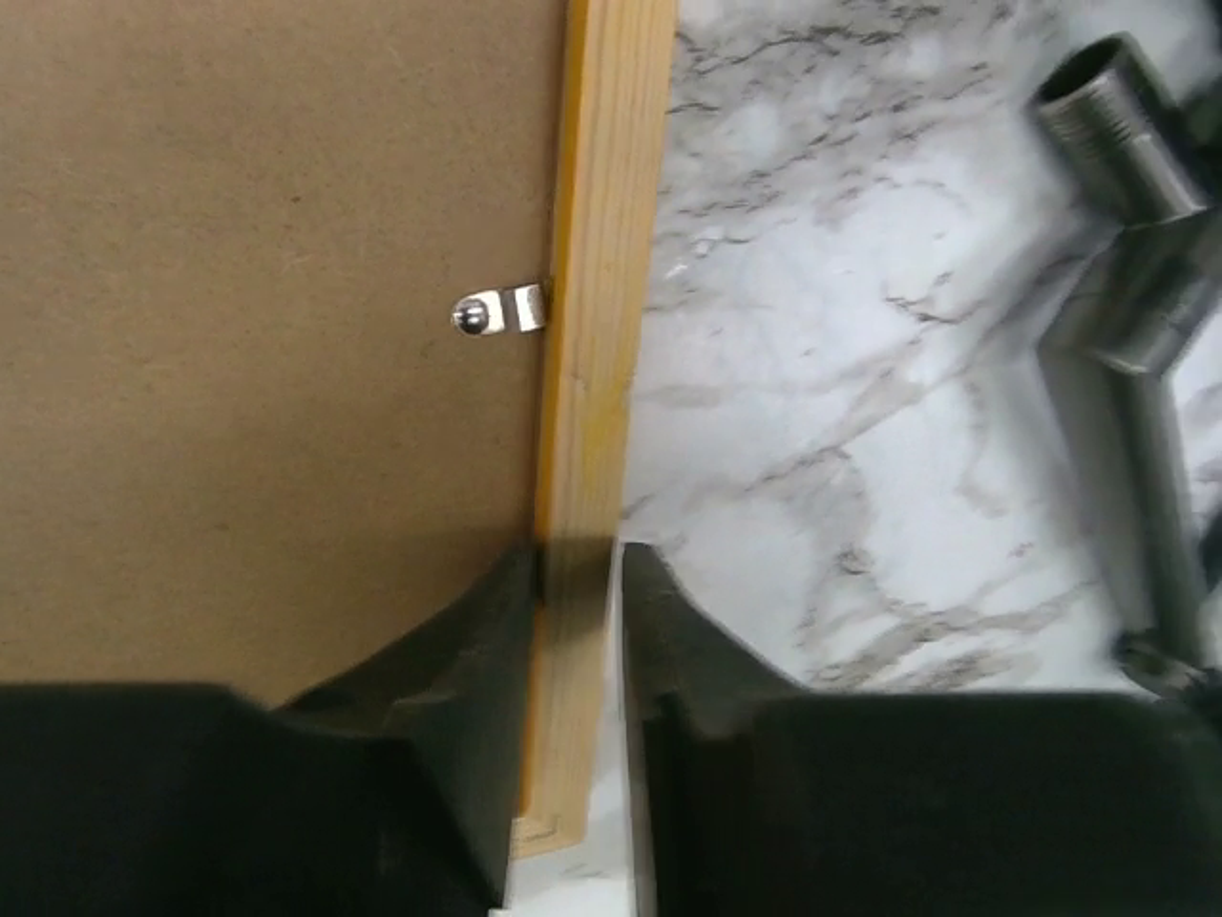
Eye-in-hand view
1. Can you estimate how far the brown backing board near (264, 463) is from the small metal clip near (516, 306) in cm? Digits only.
5.0
